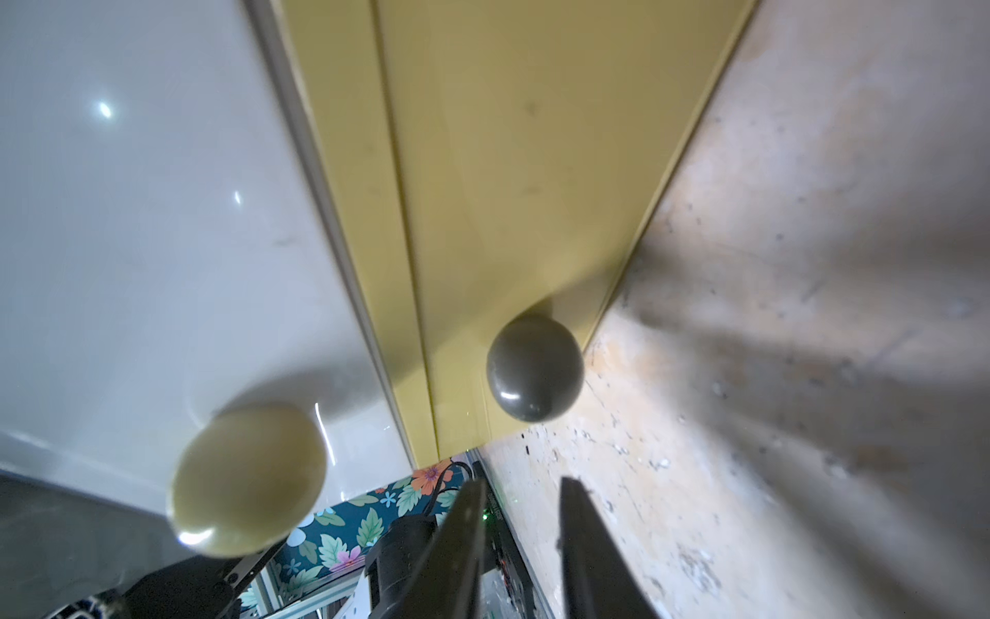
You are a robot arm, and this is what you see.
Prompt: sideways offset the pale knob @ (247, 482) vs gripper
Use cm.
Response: left 5.4

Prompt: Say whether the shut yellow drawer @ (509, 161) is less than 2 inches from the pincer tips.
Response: No

